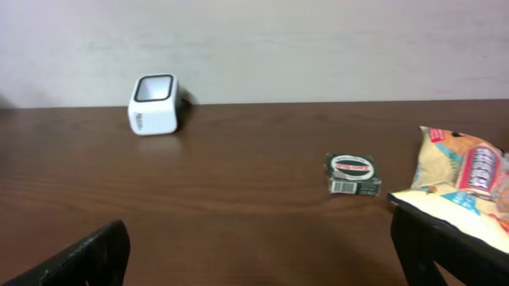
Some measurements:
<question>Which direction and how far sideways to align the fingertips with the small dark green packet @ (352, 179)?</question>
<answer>Right: 0.129 metres</answer>
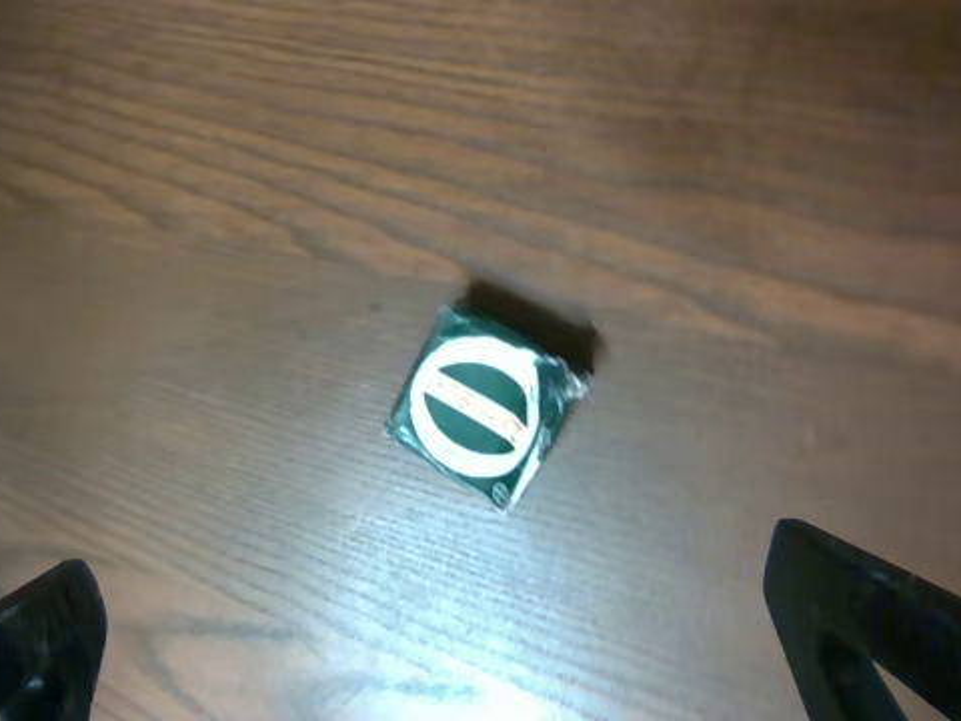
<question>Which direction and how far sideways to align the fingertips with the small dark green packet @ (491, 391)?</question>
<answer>Right: 0.030 metres</answer>
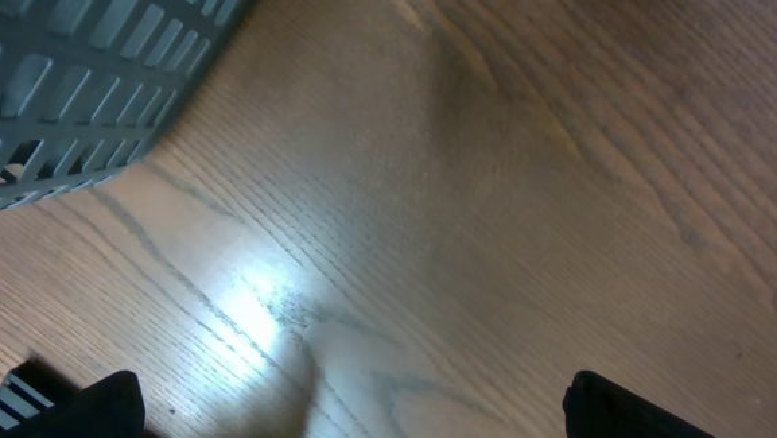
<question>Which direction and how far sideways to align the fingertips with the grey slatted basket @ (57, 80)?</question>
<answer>Left: 0.112 metres</answer>
